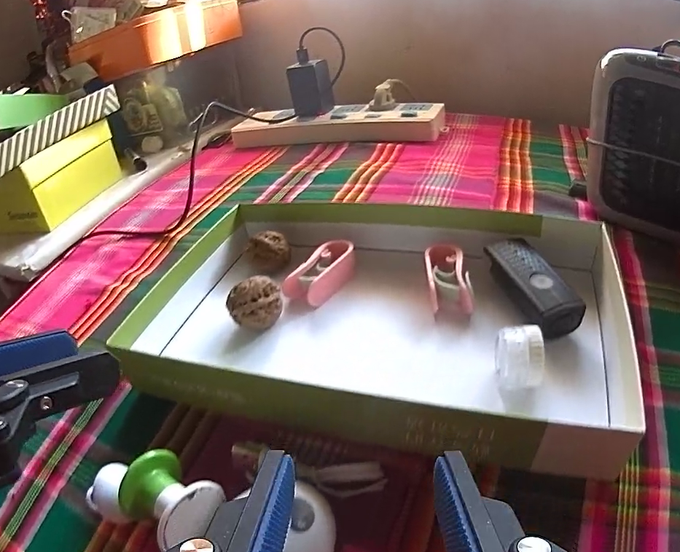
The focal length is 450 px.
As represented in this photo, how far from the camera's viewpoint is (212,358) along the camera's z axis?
0.233 metres

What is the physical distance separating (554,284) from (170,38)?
58.1 centimetres

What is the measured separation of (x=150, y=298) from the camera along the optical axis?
0.232 meters

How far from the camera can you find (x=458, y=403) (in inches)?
7.31

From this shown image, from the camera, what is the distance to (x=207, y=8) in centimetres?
55.7

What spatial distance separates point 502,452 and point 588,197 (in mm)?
231

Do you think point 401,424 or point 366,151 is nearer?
point 401,424

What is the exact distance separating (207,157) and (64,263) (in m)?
0.234

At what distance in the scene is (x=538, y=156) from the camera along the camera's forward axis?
40.8 centimetres

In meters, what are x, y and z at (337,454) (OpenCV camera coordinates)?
(-0.001, 0.074, 0.175)

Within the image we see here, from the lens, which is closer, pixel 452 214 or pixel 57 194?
pixel 452 214

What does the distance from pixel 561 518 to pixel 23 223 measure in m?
0.642

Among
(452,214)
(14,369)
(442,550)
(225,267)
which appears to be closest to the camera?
(442,550)

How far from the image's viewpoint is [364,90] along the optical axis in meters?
0.648

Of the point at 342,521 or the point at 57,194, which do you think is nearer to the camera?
the point at 342,521

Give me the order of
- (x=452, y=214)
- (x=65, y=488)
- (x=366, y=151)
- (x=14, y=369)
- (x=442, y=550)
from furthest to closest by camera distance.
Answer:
(x=366, y=151)
(x=452, y=214)
(x=65, y=488)
(x=14, y=369)
(x=442, y=550)

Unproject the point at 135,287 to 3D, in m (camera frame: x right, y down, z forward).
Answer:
(-0.154, 0.004, 0.315)

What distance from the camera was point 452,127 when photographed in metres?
0.496

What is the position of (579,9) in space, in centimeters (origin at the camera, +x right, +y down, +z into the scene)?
(29.3, -35.8, 44.1)

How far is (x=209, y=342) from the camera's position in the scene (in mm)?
244

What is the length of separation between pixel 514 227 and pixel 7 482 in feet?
0.872

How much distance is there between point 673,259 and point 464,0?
17.81 inches

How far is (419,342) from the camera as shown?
0.720ft
